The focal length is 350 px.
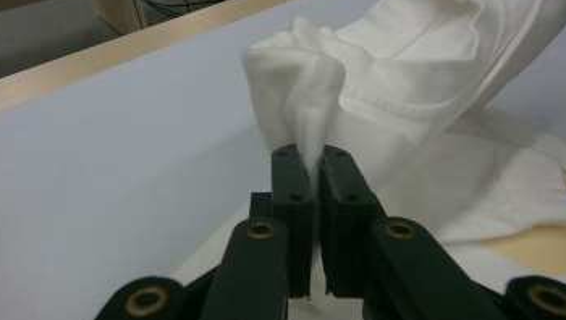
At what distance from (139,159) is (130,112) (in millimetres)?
57

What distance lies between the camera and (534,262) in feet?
0.617

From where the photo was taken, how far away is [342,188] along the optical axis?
8.3 cm

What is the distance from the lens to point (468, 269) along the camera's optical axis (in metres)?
0.186

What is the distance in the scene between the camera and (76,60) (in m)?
0.373

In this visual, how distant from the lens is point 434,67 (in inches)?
6.19

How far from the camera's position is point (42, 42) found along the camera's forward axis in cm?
174.9

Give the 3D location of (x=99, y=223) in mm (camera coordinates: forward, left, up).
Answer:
(205, 108, -38)

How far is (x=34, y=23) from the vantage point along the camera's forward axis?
6.234 feet

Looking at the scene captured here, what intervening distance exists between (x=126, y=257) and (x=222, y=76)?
18.0cm

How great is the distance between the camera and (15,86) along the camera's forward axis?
33.9 centimetres

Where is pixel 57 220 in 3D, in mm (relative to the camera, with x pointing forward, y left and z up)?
(206, 134, -36)

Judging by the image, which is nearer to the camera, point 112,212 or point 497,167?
point 112,212

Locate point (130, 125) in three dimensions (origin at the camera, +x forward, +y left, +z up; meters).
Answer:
(0.266, 0.117, 0.027)

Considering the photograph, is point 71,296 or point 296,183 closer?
point 296,183

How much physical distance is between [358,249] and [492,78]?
14.7 cm

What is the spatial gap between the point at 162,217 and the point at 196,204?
0.021 meters

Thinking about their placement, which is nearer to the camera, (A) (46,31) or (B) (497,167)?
(B) (497,167)

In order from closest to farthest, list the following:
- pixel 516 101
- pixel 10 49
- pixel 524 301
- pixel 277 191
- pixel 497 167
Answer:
1. pixel 524 301
2. pixel 277 191
3. pixel 497 167
4. pixel 516 101
5. pixel 10 49

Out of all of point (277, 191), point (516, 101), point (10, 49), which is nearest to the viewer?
point (277, 191)

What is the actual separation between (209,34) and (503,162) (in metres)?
0.296

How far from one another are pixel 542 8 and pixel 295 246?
192 millimetres

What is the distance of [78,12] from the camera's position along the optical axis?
2.000 metres
